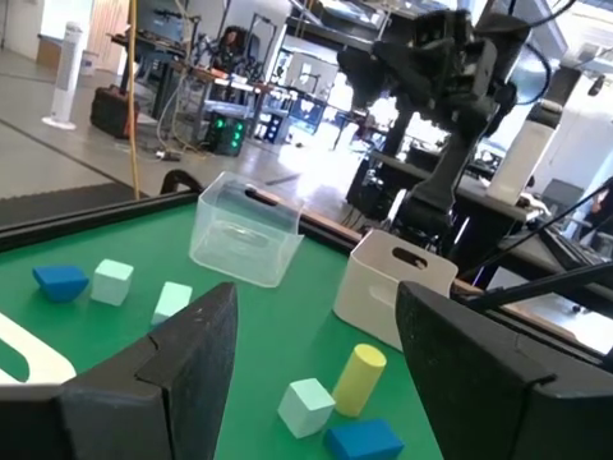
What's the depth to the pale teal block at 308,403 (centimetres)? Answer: 32.3
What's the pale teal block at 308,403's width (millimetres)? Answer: 40
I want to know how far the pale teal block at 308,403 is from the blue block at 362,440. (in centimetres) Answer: 5.6
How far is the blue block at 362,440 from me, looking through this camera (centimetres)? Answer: 33.2
